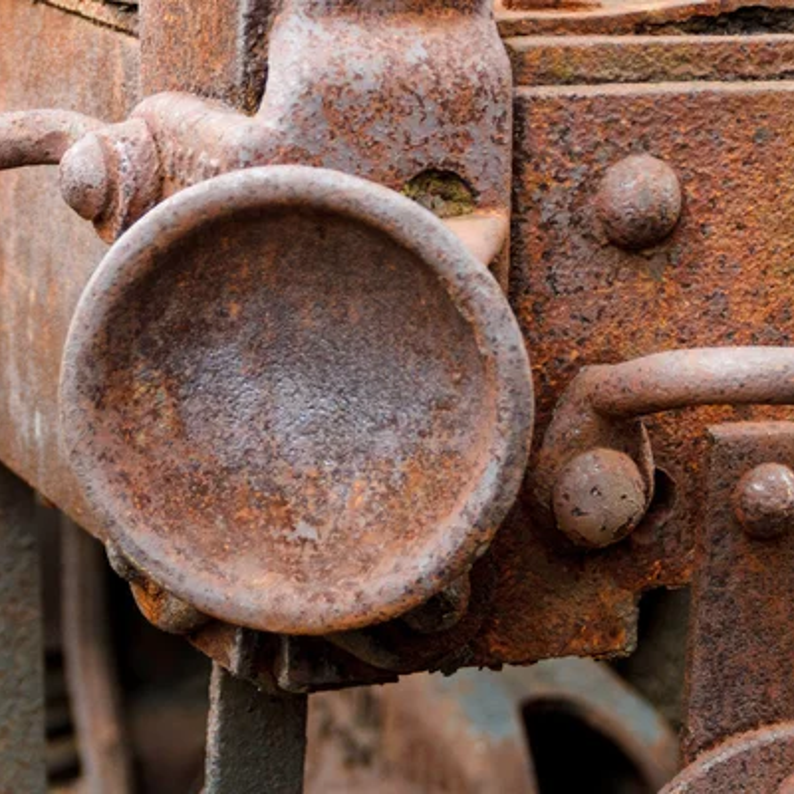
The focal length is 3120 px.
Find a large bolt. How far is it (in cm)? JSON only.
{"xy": [600, 497], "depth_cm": 113.3}
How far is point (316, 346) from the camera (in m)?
1.068
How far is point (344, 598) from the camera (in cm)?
105.0
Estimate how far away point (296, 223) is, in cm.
104.8
